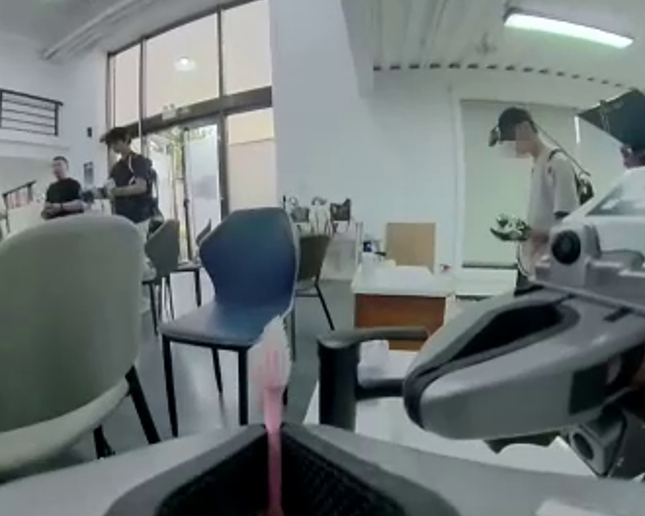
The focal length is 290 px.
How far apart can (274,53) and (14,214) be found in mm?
5821

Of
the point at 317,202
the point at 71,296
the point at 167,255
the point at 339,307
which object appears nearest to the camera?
the point at 71,296

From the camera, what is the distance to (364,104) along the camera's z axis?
368.0 cm

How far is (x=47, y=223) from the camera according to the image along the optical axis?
240 mm

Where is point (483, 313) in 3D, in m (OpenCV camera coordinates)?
(0.084, 0.027, 0.145)

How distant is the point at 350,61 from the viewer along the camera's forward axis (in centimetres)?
358.6

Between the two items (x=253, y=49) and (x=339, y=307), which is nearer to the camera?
(x=339, y=307)

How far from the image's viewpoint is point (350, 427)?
28.7 cm

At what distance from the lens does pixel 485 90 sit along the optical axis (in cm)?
350.2

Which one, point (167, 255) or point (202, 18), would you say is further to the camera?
point (202, 18)

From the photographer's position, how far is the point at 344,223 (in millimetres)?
3428

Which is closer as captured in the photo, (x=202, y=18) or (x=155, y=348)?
(x=155, y=348)

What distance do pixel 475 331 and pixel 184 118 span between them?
532.5cm

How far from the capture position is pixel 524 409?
0.086 m

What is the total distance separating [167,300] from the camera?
2349mm

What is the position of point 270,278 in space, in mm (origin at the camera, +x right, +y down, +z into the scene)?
(-206, 81, 1165)

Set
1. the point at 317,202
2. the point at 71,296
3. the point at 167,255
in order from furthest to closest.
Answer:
the point at 317,202, the point at 167,255, the point at 71,296

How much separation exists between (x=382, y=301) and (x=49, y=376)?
3.878 feet

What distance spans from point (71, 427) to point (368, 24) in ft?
10.419

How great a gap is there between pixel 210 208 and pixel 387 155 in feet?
9.193

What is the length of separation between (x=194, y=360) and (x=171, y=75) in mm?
4982

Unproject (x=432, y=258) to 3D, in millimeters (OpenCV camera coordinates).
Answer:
(1444, 1, 3828)

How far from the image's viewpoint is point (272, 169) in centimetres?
425.4
